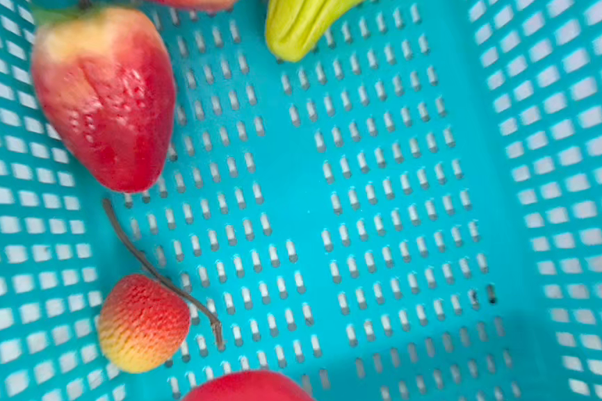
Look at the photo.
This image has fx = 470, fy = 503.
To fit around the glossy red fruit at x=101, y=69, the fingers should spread 5.5 cm.
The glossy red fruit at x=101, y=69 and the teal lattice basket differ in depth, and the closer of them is the glossy red fruit.
